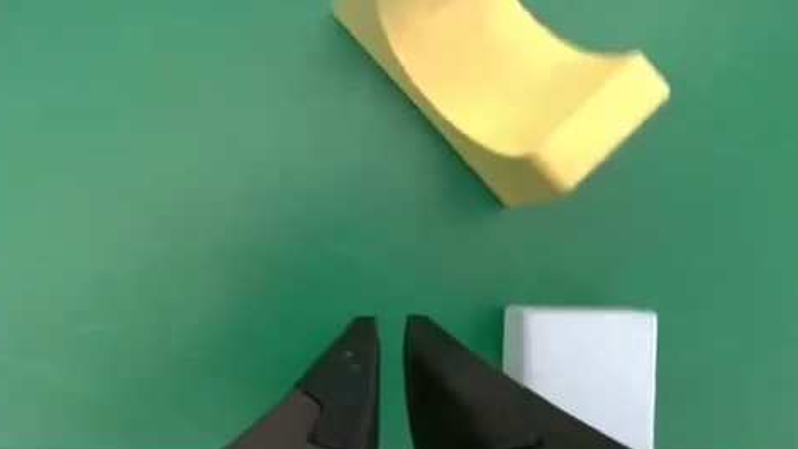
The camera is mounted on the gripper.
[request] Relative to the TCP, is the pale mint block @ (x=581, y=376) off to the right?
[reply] Yes.
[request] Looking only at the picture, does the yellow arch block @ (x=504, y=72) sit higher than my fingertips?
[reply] Yes.
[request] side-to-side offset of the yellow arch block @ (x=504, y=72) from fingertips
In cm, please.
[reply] Right by 2.5 centimeters.
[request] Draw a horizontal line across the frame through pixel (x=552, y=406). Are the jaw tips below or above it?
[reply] Above.
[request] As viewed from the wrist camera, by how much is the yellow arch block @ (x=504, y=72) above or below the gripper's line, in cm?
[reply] Up by 5.2 centimeters.
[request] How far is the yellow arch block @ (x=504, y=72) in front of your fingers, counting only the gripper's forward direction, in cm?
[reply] About 2.6 centimeters.
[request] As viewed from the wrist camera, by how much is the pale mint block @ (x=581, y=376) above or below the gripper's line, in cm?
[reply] Down by 0.6 centimeters.
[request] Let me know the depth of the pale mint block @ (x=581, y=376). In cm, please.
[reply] About 11.1 centimeters.
